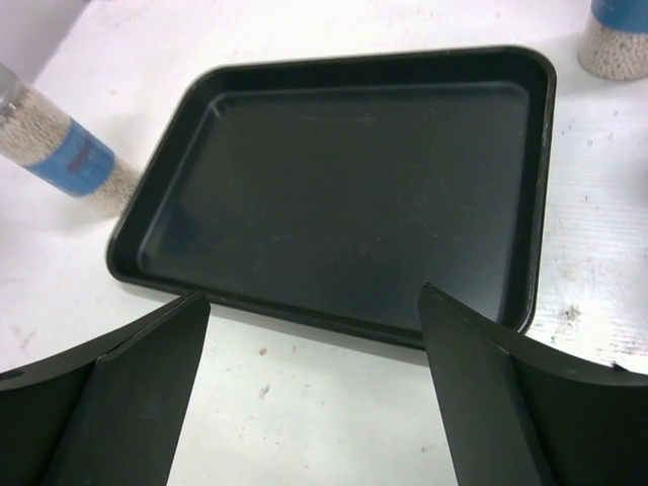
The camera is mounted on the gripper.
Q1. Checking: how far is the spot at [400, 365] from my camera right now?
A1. 25.3 centimetres

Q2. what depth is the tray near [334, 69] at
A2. 36.2 centimetres

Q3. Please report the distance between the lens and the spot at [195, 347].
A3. 13.6 centimetres

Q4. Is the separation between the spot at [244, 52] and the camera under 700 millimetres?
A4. yes

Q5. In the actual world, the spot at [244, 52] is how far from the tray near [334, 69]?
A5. 14.5 centimetres

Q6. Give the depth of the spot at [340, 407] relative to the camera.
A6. 25.3 centimetres

